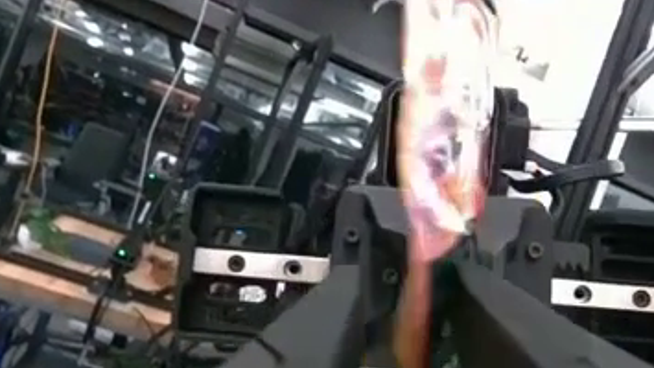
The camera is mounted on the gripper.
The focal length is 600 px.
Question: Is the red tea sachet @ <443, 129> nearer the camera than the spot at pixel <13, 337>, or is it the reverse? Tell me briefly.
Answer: It's the red tea sachet @ <443, 129>.

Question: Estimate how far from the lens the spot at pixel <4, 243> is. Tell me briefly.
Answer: The spot at pixel <4, 243> sits about 6.7 ft away.

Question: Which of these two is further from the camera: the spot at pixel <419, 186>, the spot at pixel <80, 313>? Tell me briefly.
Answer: It's the spot at pixel <80, 313>.

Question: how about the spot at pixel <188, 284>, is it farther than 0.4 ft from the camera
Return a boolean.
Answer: True

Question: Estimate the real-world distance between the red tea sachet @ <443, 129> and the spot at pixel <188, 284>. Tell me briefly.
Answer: Roughly 0.5 ft.

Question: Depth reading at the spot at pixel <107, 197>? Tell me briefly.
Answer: Close to 13.1 ft.

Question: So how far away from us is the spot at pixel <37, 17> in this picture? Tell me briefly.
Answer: The spot at pixel <37, 17> sits about 14.9 ft away.

